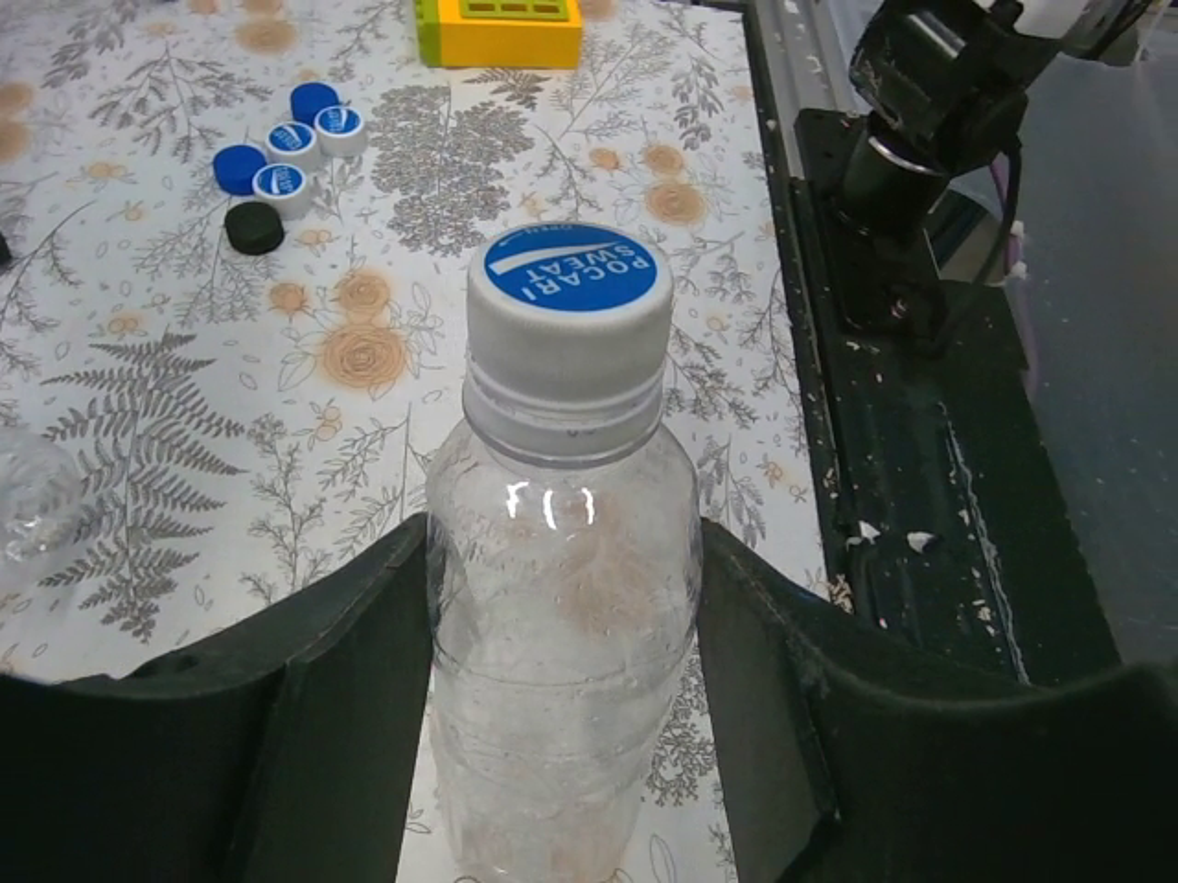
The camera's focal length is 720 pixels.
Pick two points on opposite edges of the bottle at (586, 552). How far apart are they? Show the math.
Actual span ≈ 4.8 cm
Edge pixels: (430, 555), (701, 551)
Apparent span = sqrt((701 - 430)^2 + (555 - 551)^2) = 271 px
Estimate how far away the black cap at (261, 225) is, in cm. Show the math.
Actual span ≈ 2.8 cm
Edge pixels: (229, 236), (280, 219)
Apparent span = sqrt((280 - 229)^2 + (236 - 219)^2) = 54 px
Distance = focal length * actual span / apparent span = 720 * 2.8 / 54 = 37.3 cm
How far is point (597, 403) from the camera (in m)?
0.101
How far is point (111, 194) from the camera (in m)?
0.404
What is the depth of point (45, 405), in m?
0.336
